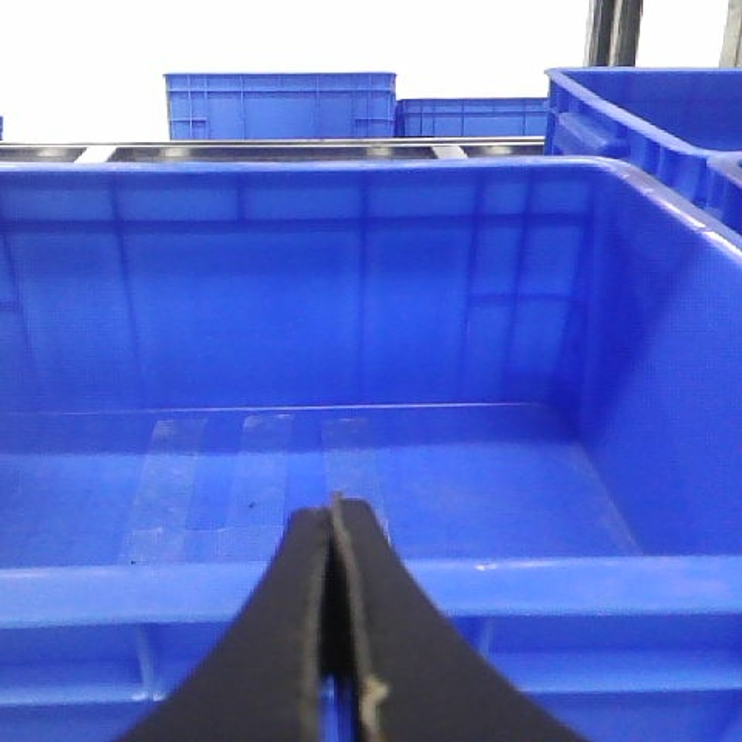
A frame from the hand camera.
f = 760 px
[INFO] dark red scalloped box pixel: no dark red scalloped box visible
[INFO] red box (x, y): not in view
